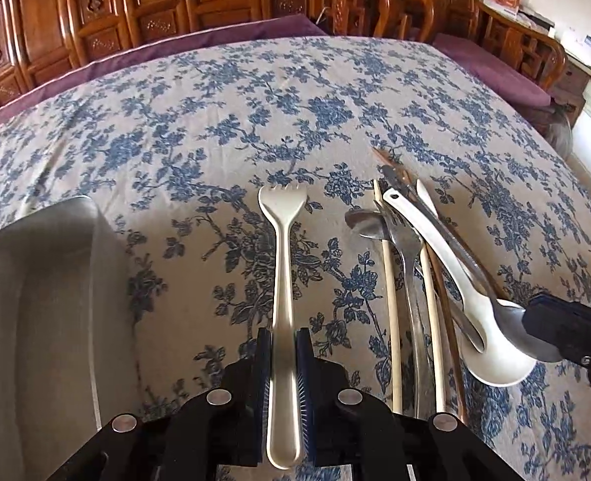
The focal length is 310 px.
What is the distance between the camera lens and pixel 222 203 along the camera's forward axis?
9.33 inches

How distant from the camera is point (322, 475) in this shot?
0.426 feet

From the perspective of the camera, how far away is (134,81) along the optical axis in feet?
1.28

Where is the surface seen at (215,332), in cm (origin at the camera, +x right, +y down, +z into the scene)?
(-4.9, 5.5, 17.7)

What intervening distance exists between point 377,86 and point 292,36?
1.938ft

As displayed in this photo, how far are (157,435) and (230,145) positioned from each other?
0.853 ft

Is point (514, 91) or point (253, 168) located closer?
point (253, 168)

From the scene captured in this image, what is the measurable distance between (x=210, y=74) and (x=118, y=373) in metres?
0.40

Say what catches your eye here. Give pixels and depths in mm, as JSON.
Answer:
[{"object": "floral tablecloth", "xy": [234, 120], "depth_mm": 307}, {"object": "metal tray", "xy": [34, 321], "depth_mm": 168}, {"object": "white fork", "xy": [283, 300], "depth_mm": 139}]

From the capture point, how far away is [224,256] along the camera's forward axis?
20.9cm

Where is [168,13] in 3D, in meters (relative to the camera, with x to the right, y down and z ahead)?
(-0.437, -0.822, 0.809)

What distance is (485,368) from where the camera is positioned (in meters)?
0.15

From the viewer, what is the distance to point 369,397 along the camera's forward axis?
7.7 centimetres

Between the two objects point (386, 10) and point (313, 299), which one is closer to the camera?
point (313, 299)

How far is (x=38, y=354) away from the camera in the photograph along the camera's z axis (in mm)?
154

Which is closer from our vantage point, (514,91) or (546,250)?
(546,250)

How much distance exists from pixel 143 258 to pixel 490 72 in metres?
1.04

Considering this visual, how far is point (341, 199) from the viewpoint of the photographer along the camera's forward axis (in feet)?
0.80
